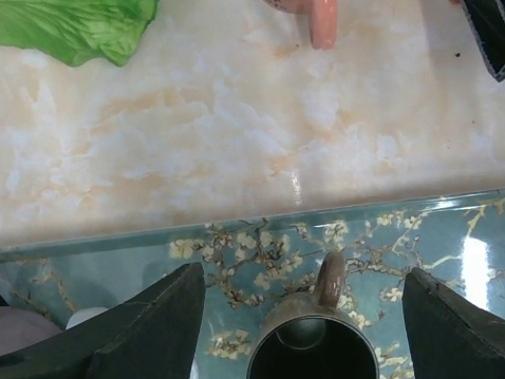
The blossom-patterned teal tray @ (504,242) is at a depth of 12.4 inches.
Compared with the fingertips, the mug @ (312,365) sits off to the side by 0.3 inches to the right.
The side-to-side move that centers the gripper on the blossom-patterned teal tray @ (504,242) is 5.6 inches to the right.
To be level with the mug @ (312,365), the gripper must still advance 1.2 inches.
